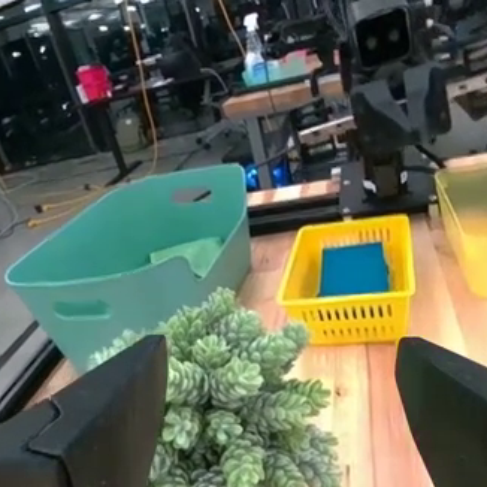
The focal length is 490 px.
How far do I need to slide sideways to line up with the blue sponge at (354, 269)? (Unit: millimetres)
98mm to the right
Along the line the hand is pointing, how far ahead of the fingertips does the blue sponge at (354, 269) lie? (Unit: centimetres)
around 35.5cm
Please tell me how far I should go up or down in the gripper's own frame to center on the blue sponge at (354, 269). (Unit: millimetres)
104mm down
